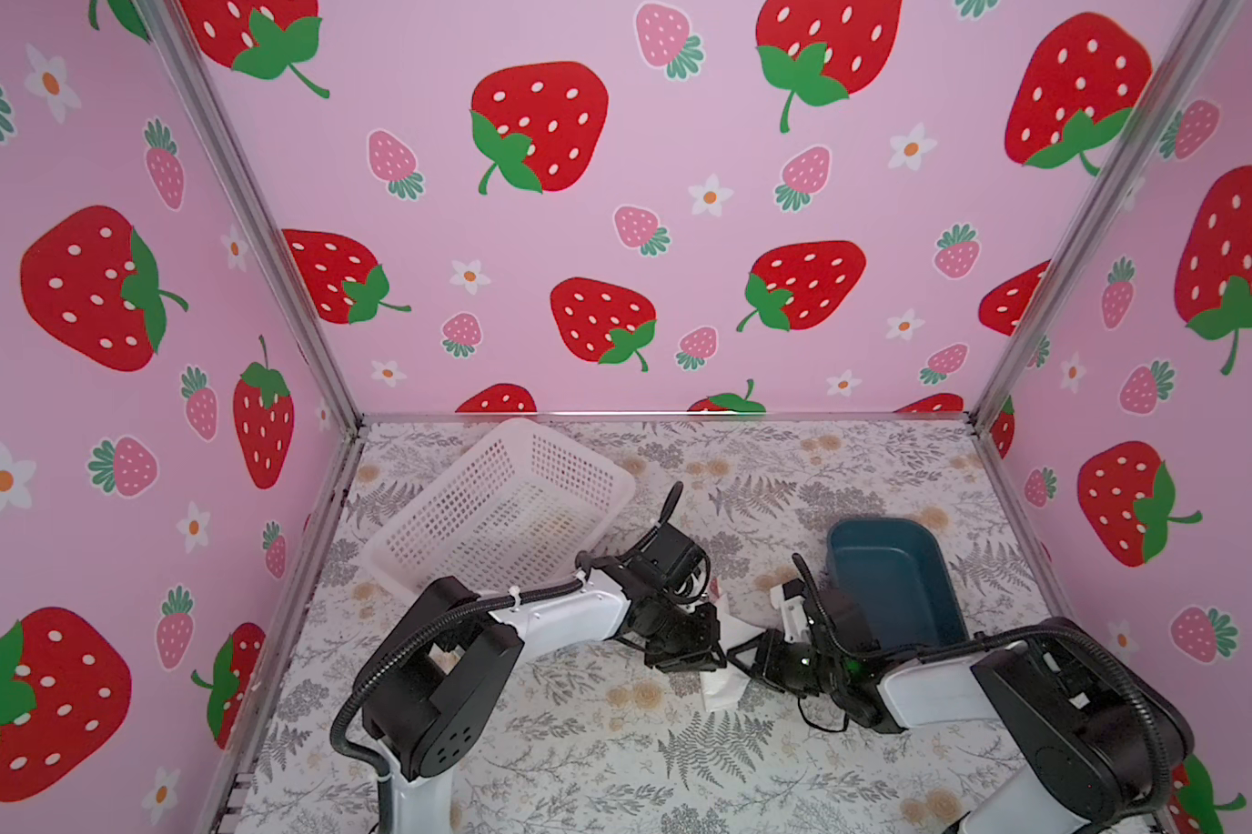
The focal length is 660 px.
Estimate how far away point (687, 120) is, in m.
0.88
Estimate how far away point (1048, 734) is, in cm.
47.6
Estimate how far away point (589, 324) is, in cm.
112.9
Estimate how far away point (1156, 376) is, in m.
0.87
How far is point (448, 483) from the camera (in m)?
1.03
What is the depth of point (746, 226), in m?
1.01
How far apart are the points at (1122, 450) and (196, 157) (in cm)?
130.3
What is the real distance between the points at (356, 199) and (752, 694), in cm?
89.7
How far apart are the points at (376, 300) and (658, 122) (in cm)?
52.9
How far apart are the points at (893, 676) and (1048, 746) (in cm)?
20.0
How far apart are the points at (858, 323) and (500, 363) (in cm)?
62.6
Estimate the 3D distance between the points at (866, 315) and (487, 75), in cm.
67.9
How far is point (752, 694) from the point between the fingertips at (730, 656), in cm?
5.9
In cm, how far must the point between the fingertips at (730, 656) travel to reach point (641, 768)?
19.4
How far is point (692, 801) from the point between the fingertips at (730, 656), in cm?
19.8
